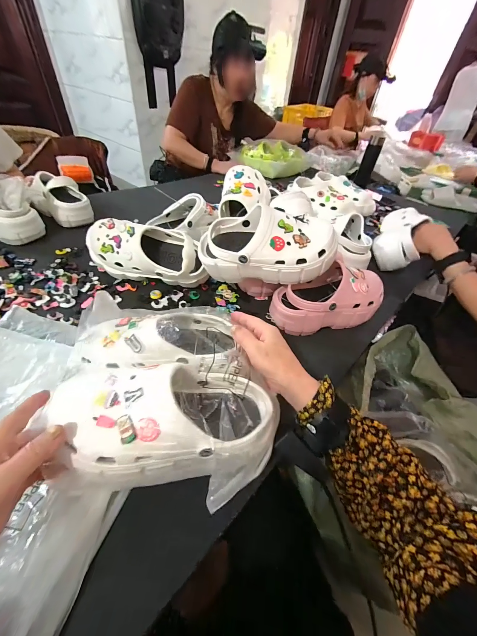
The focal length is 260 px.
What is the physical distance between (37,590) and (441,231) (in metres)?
0.933

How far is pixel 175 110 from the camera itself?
1.135 m

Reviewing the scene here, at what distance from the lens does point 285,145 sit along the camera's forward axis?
4.169ft

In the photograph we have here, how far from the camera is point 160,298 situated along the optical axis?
1.805 ft

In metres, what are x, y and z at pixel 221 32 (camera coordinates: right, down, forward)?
(-0.071, -1.185, 1.060)

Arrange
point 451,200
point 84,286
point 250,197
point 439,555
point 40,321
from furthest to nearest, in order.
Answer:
point 451,200 → point 250,197 → point 84,286 → point 40,321 → point 439,555

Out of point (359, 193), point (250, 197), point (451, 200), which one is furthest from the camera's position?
point (451, 200)

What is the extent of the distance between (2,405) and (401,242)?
0.854 metres

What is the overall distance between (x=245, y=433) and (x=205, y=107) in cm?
141.4

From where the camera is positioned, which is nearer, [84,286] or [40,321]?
[40,321]

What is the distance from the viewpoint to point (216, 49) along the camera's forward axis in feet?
3.599

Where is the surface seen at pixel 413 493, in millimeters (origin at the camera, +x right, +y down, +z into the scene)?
(174, 175, 254)

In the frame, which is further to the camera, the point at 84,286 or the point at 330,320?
the point at 84,286

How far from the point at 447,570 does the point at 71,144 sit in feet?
6.291

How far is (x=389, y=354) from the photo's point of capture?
0.695m

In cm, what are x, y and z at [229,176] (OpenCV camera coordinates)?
(-2.3, -35.8, 64.4)

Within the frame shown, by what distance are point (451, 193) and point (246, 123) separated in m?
1.318

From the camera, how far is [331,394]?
30.9cm

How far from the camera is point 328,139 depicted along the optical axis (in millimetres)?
1369

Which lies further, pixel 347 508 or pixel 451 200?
pixel 451 200

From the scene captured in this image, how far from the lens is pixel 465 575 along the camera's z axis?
7.92 inches

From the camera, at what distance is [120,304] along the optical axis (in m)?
0.532

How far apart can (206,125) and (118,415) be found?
4.535 feet
